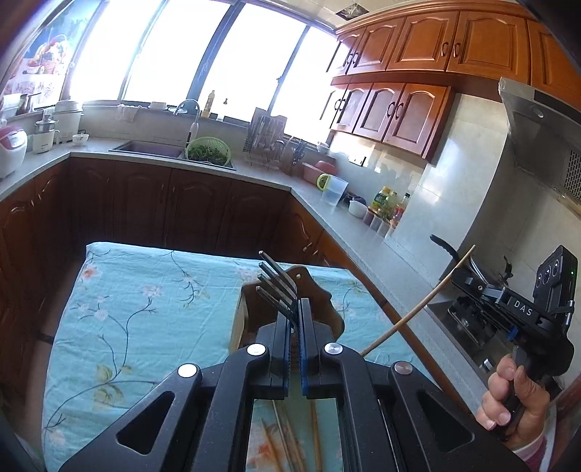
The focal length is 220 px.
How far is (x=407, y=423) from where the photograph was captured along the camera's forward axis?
0.148 ft

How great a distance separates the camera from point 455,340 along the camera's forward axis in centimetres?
57.1

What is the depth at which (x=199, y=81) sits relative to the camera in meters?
1.347

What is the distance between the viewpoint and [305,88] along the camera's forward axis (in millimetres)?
1671

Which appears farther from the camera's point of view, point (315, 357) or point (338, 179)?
point (338, 179)

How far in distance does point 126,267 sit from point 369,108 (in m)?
1.637

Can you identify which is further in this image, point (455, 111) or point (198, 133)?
point (198, 133)

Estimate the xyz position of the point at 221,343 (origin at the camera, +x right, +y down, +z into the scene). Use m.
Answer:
(-0.128, 0.175, 0.378)

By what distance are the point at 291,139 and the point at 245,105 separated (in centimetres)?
50.2

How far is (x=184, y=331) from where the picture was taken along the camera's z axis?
0.364 meters

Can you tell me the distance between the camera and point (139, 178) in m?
1.055

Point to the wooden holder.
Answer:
(251, 301)

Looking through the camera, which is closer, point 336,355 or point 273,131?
point 336,355

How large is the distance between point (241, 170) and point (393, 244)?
1021 mm

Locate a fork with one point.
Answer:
(277,280)

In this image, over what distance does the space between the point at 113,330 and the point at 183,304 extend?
0.163 metres

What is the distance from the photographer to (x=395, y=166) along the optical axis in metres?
1.380

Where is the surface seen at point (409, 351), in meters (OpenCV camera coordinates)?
(0.331, 0.289, 0.524)

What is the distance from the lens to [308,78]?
162.8cm
